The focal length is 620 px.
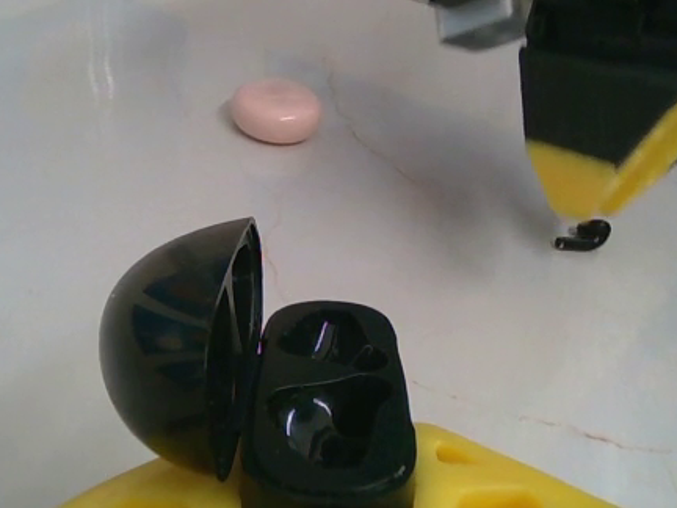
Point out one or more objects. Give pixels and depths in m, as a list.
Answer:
- closed pink case (276,110): 0.320 m
- black charging case (328,411): 0.079 m
- table (5,173): 0.264 m

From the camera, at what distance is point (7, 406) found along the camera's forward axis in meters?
0.182

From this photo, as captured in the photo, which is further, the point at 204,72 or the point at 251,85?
the point at 204,72

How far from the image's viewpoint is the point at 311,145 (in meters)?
0.335

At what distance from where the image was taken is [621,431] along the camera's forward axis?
22.5 cm

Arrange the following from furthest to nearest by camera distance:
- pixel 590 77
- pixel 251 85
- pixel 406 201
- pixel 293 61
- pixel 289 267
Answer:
pixel 293 61 → pixel 251 85 → pixel 406 201 → pixel 289 267 → pixel 590 77

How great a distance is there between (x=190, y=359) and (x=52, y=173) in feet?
0.792

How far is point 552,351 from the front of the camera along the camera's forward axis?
249mm

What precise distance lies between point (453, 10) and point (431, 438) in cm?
23.8

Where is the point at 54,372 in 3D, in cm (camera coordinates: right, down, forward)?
(-9.0, 3.8, 19.4)

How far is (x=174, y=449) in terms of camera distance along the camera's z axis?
0.064 m

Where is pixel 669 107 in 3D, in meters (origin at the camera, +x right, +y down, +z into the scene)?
(0.109, -0.048, 0.202)

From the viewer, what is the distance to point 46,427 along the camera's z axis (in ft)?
0.589

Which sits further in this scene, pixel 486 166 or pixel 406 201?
pixel 486 166

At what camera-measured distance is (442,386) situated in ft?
0.733

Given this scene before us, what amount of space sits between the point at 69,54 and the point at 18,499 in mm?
283

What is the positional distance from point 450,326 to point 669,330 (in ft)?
0.346

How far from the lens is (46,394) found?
0.187 m
